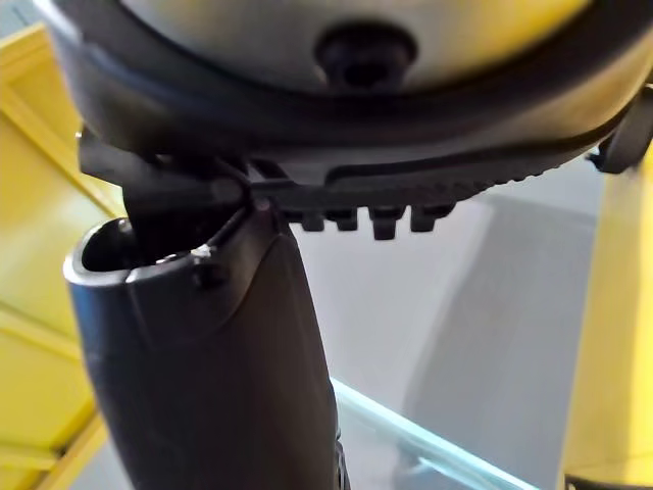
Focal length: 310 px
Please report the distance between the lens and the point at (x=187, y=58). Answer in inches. 2.0in.
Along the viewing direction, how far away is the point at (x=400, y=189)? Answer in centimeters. 7.1cm.
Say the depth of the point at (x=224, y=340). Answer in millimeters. 59mm.
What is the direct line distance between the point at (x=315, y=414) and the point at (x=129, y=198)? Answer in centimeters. 6.7cm.
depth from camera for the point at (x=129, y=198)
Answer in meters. 0.064m.
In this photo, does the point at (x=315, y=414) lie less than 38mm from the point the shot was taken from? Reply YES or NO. NO.
